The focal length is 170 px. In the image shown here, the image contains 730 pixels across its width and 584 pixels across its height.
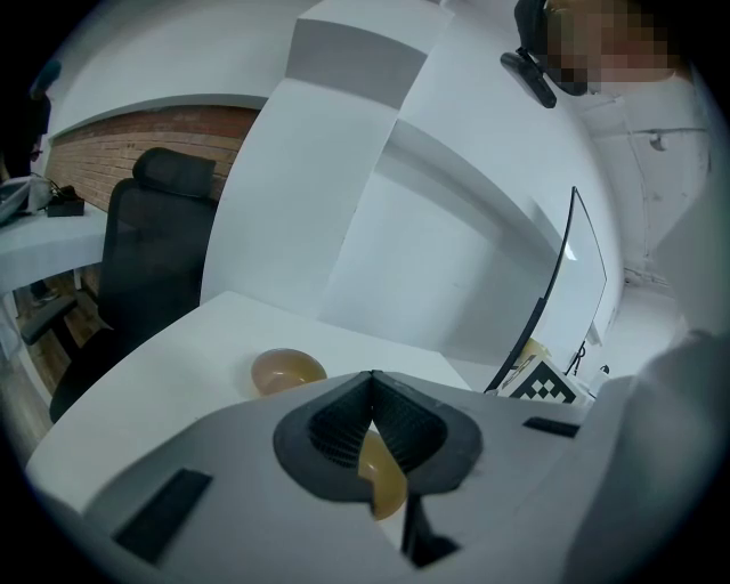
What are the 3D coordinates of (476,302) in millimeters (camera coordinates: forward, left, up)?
(797, -570, -67)

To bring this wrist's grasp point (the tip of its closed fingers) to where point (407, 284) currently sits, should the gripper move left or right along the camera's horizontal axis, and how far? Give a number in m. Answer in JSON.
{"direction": "right", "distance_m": 0.172}

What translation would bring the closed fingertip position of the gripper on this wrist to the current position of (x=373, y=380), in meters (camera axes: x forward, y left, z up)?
(-0.008, 0.003, -0.004)

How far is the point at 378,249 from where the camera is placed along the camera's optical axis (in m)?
0.67

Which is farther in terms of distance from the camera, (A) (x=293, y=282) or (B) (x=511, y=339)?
(B) (x=511, y=339)

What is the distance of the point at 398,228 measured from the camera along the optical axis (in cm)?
65.4

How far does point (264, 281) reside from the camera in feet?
1.54

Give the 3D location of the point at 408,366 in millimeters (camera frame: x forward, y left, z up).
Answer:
(471, -127, -226)

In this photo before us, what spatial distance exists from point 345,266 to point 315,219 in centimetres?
24.8

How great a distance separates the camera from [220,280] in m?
0.45

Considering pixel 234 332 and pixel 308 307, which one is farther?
pixel 308 307

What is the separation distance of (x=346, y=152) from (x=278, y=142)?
0.20 meters

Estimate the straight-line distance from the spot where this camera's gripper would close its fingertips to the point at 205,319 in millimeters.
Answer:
398

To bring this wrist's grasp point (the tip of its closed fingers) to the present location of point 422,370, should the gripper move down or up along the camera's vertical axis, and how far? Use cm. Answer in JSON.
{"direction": "down", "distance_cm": 18.9}

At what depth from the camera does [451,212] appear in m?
0.66

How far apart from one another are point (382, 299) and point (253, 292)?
0.48m

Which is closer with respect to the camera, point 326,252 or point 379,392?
point 379,392

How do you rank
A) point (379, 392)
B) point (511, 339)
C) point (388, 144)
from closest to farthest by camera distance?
point (379, 392)
point (388, 144)
point (511, 339)

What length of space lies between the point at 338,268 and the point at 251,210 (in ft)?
1.19

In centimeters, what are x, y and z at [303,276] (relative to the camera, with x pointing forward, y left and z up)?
(48.3, 17.8, 3.8)

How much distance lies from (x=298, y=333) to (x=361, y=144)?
55.3 centimetres

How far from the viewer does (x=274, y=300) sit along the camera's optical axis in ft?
1.59

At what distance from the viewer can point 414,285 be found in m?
0.72

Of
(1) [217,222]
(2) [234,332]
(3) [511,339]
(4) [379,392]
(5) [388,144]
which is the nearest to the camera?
(4) [379,392]

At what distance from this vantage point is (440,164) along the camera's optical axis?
0.57m

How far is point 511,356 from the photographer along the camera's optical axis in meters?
0.53

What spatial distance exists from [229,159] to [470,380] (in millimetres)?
1745
